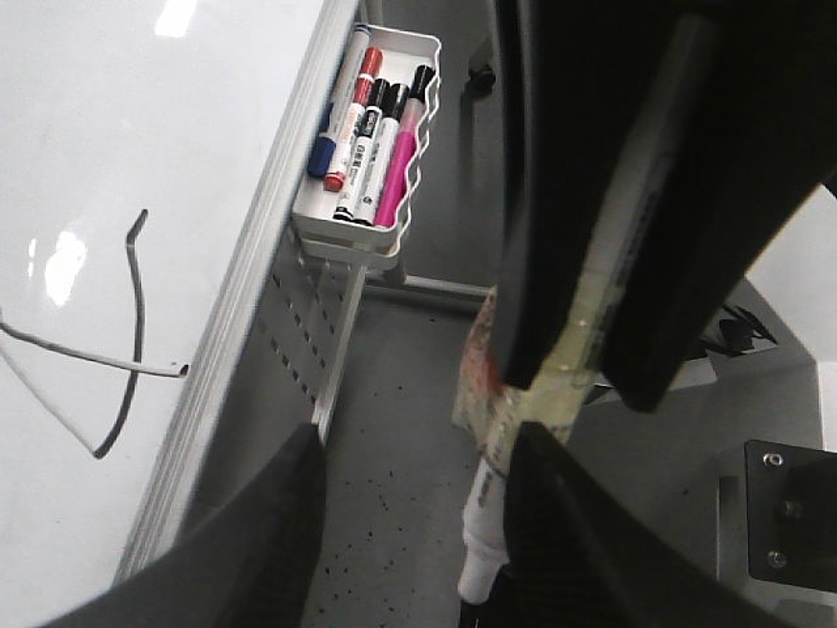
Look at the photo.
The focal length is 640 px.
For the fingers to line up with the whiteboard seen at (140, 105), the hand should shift 121 mm left.
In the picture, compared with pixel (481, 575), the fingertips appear higher.
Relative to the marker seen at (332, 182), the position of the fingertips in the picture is lower.
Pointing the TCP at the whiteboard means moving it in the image up.
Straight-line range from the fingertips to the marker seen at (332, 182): 418 mm.
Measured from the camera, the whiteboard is 288 mm away.
